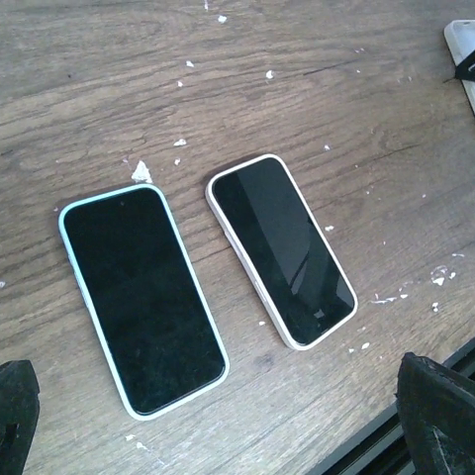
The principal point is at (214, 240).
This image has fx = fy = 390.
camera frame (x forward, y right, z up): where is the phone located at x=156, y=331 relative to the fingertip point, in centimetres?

(16.6, -4.0, -2.6)

